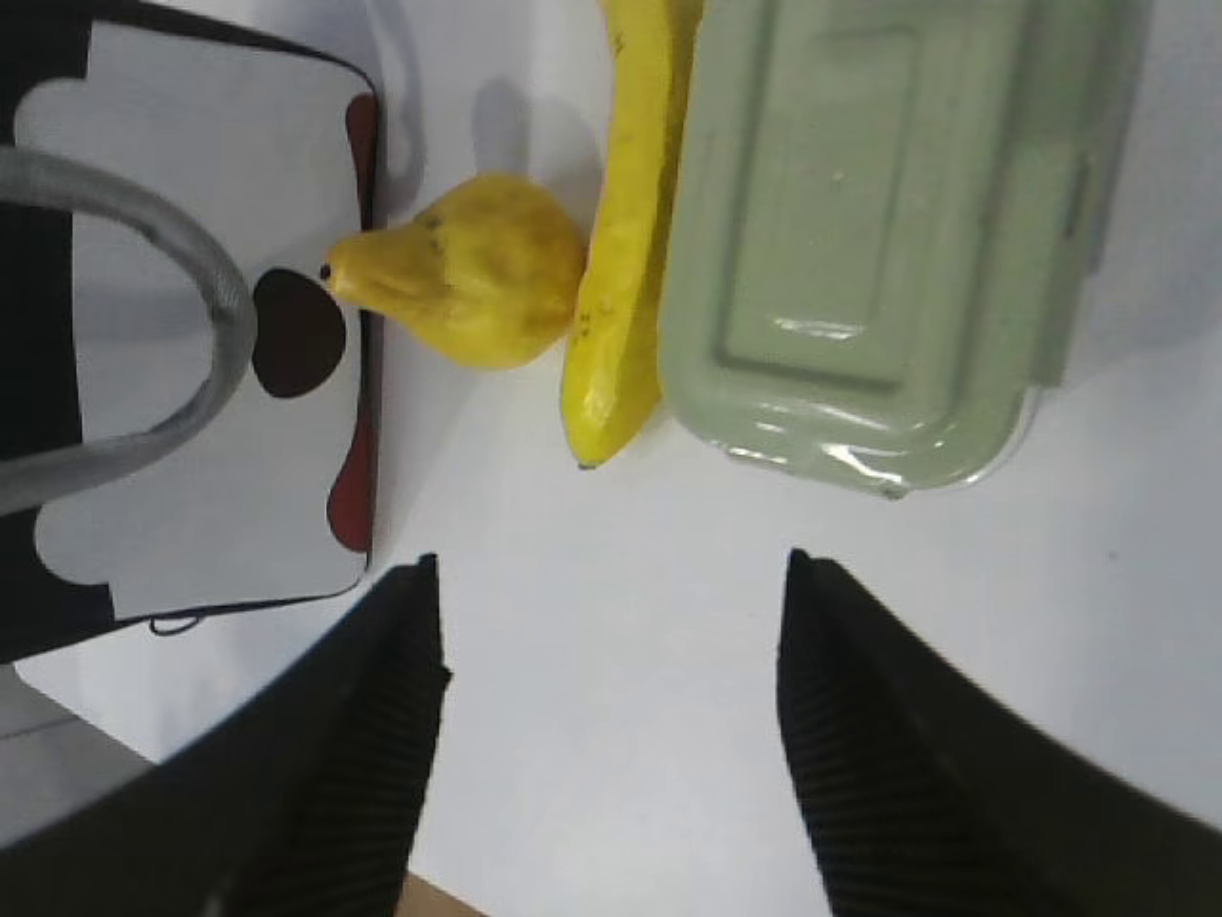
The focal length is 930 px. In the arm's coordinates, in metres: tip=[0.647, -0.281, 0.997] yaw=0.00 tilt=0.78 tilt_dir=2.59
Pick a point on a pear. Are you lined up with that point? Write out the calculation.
Pear: at (468, 266)
Going straight down, the gripper lands at: (1012, 489)
Offset right in the image ≈ -0.160 m
Offset up in the image ≈ 0.069 m
Image right, in the arm's axes = (cos(yaw), sin(yaw)) = (cos(0.00), sin(0.00)) = (1.000, 0.000)
Image up, in the arm's axes = (-sin(yaw), cos(yaw)) = (0.000, 1.000)
Move = offset right × image right + offset up × image up = -0.160 × (1.000, 0.000) + 0.069 × (0.000, 1.000) = (-0.160, 0.069) m
New position = tip + move = (0.647, -0.281) + (-0.160, 0.069) = (0.487, -0.212) m
Distance to move = √((-0.160)² + 0.069²) = 0.174 m
Lined up (within 0.02 m)? 0.174 ≥ 0.02, so no
